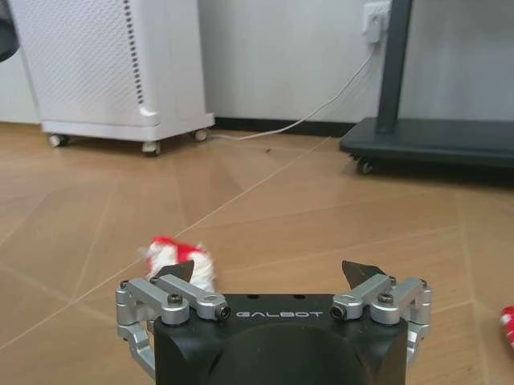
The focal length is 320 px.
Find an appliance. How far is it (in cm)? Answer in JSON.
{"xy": [113, 64], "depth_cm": 90.1}
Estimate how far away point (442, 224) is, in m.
0.513
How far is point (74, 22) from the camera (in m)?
0.919
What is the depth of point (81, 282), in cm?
39.3
